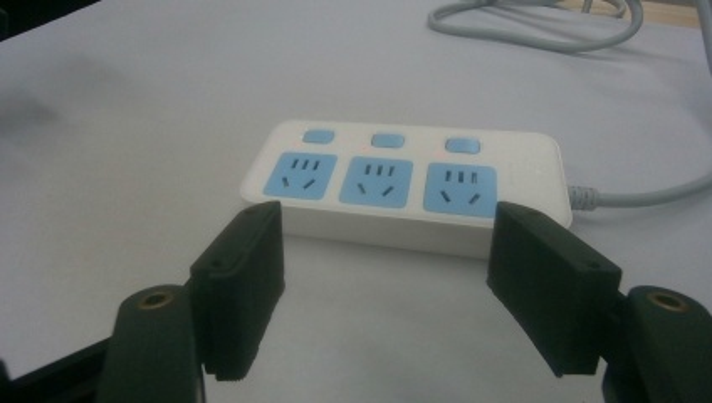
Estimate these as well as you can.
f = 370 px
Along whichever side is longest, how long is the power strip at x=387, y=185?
close to 6.4 in
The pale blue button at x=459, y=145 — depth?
About 7.9 in from the camera.
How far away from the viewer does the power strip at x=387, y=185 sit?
Its depth is about 7.3 in.
